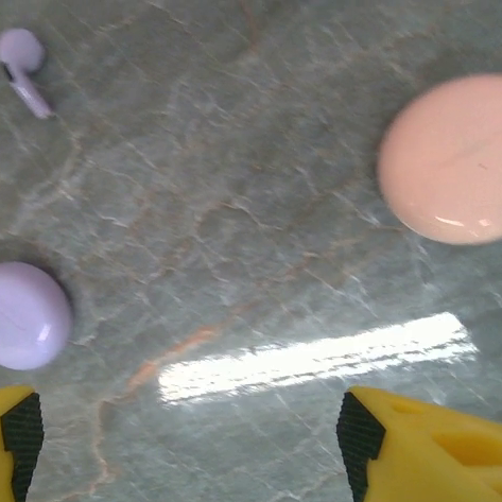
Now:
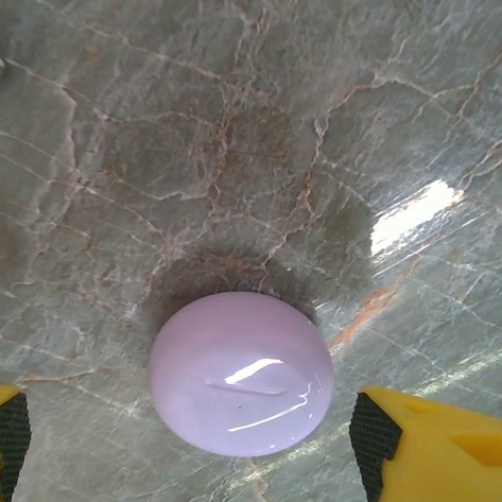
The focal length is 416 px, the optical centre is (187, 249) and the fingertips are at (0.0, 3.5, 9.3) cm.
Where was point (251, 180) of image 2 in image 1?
[154, 229]
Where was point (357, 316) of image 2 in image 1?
[189, 338]
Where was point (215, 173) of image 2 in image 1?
[137, 217]
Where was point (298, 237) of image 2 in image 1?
[171, 273]
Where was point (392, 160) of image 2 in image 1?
[232, 251]
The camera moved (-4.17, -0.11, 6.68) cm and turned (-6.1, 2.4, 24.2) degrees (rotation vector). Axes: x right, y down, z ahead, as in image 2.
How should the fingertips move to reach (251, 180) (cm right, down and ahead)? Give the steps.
Match in image 1: (154, 229)
Lens distortion: small
Corrected for the turn = (154, 229) rotated by (6.1, -2.4, -24.2) degrees = (122, 205)
Shift in x = 122 - 251 = -129 px
Pixels from centre = 122 - 187 = -65 px
Depth = (focal length * move right - pixels from centre * move ahead) / shift = (416 * (-4.17) - (-65) * 6.68) / (-129) = (-1734.72 - (-434.2)) / (-129) = -1300.52 / (-129) = 10.1 cm
Right of the camera = (x - centre x) * depth / focal length = (251 - 187) * 10.1 / 416 = 1.6 cm
Down from the camera = (y - centre y) * depth / focal length = (180 - 249) * 10.1 / 416 = -1.7 cm
From the fingertips = (right, down, depth) - fingertips = (1.6, -1.7, 10.1) - (0.0, 3.5, 9.3) = (1.6, -5.2, 0.8) cm
Is that point where the fingertips would close? no
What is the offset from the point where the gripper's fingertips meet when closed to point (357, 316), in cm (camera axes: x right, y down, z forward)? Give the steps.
Match in image 1: (189, 338)
Lens distortion: small
Corrected for the turn = (189, 338) rotated by (6.1, -2.4, -24.2) degrees = (199, 289)
Shift in x = 199 - 357 = -158 px
Pixels from centre = 199 - 187 = 12 px
Depth = (focal length * move right - pixels from centre * move ahead) / shift = (416 * (-4.17) - 12 * 6.68) / (-158) = (-1734.72 - 80.16) / (-158) = -1814.88 / (-158) = 11.5 cm
Right of the camera = (x - centre x) * depth / focal length = (357 - 187) * 11.5 / 416 = 4.7 cm
Down from the camera = (y - centre y) * depth / focal length = (316 - 249) * 11.5 / 416 = 1.9 cm
From the fingertips = (right, down, depth) - fingertips = (4.7, 1.9, 11.5) - (0.0, 3.5, 9.3) = (4.7, -1.6, 2.2) cm
Is that point where the fingertips would close? no
